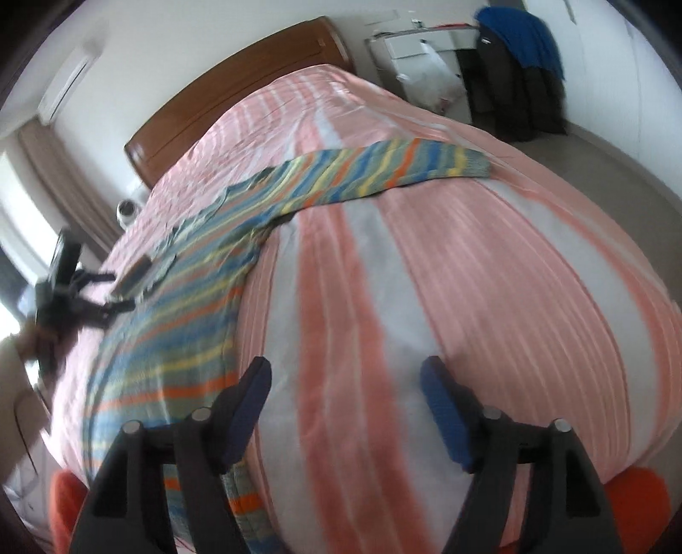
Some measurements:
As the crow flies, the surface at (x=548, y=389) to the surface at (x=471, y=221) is 0.12 m.
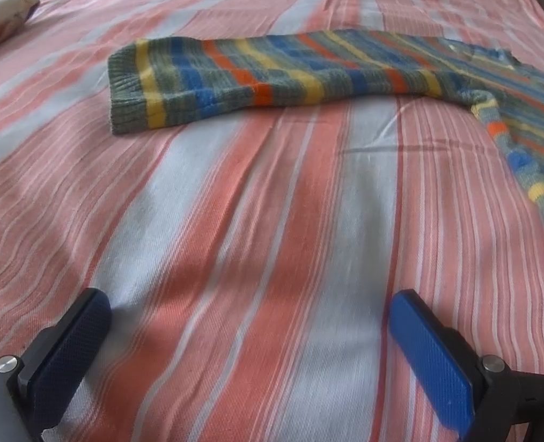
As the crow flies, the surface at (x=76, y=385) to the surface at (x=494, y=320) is 0.13 m.
